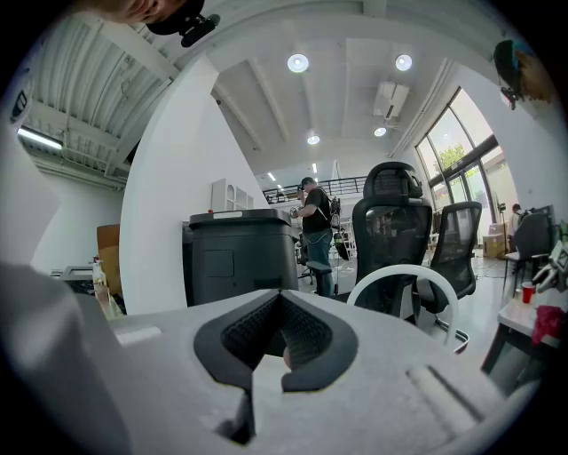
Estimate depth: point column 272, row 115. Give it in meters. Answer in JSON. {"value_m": 4.12}
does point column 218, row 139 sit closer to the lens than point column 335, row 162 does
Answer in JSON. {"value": true}
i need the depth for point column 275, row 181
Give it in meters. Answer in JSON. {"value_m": 6.07}
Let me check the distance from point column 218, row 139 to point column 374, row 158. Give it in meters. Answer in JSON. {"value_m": 5.98}
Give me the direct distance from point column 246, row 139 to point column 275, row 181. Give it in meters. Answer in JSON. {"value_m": 2.29}
